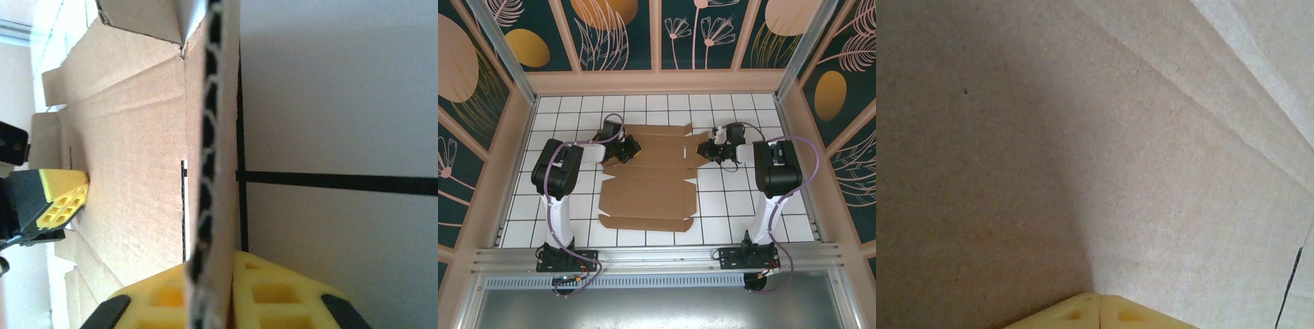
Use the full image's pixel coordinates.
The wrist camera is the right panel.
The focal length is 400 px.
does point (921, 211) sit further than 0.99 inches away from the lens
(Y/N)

Y.

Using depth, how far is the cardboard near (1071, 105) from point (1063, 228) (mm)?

26

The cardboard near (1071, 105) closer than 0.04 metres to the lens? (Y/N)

N.

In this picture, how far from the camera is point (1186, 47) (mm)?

104

